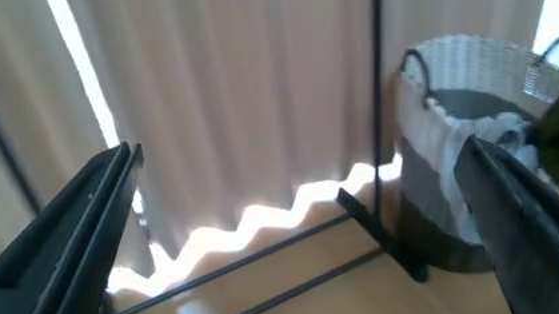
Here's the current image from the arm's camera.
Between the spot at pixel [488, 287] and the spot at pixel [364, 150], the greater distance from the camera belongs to the spot at pixel [364, 150].
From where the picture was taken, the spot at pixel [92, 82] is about 885 millimeters away.
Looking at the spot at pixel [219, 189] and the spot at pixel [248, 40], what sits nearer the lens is the spot at pixel [248, 40].
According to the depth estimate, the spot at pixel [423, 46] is 1152 millimeters from the camera.
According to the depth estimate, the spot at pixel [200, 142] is 1071 millimeters from the camera.
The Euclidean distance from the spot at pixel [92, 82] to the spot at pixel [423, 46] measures 803 millimeters.
